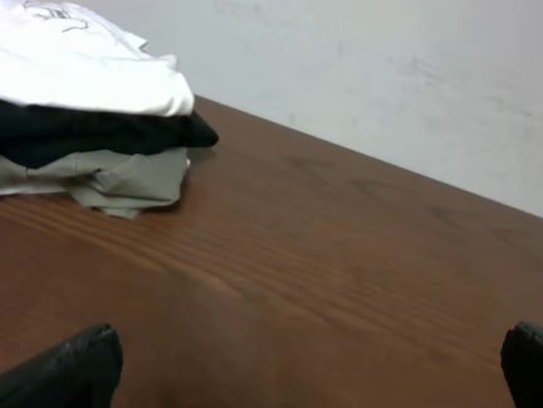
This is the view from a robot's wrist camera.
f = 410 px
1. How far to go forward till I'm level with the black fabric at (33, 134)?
Roughly 199 millimeters.
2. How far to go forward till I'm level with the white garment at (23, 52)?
Roughly 238 millimeters.
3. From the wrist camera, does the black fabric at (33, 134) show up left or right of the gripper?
Looks like left.
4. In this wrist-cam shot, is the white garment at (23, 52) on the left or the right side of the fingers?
Left!
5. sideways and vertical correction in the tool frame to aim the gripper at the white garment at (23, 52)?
Move the gripper 211 millimeters left and 40 millimeters up.
